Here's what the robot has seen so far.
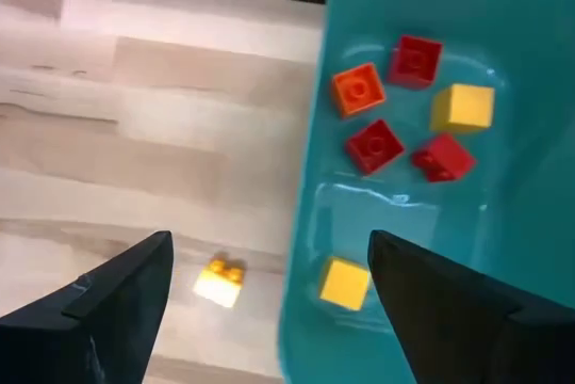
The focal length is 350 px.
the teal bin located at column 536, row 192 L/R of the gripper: right
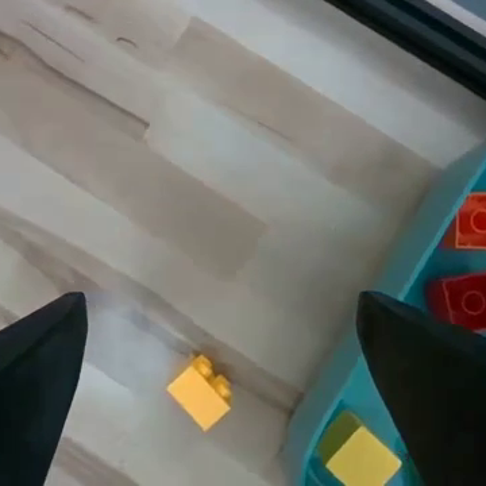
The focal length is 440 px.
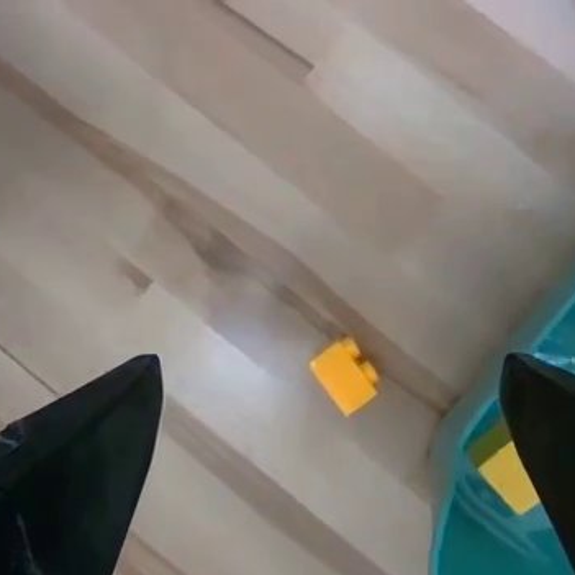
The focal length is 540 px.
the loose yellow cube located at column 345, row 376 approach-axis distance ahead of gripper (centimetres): 13
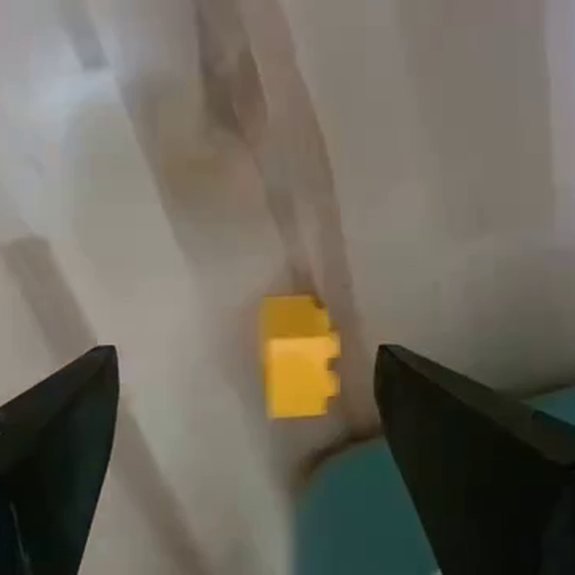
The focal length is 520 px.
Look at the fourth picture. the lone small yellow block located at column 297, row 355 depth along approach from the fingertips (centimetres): 6
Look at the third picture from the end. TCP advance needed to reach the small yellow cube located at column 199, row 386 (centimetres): 10
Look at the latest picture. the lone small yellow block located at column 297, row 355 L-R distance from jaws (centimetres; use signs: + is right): +2
